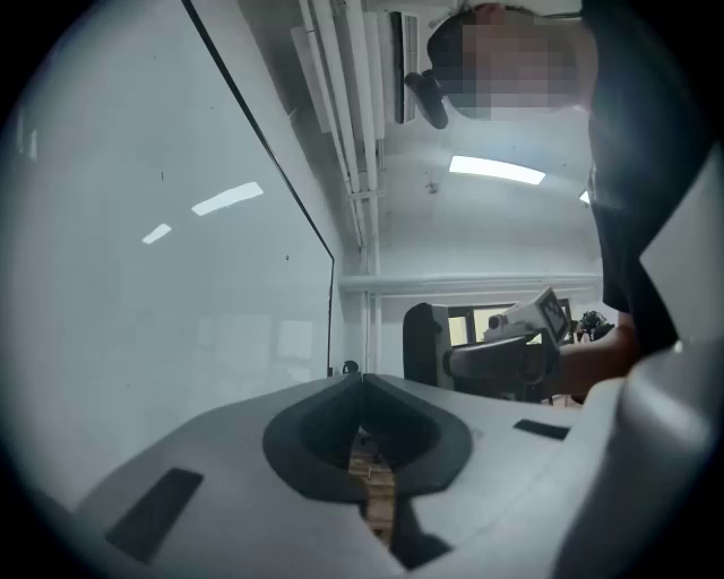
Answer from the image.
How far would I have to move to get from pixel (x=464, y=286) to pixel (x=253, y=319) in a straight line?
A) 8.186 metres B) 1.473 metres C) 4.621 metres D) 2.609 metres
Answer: D)
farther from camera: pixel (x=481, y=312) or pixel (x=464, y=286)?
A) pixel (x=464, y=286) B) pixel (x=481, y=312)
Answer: B)
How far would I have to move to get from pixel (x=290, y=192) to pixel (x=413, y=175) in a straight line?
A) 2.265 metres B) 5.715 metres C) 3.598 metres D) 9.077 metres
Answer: A)
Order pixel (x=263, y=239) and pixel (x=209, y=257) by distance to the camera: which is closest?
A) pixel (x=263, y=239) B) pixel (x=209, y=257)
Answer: B)
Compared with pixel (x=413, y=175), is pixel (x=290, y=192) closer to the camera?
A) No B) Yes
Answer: B)
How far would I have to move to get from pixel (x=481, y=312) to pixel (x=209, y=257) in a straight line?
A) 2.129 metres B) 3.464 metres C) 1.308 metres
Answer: B)
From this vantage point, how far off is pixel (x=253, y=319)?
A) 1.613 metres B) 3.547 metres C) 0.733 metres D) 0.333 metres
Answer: D)
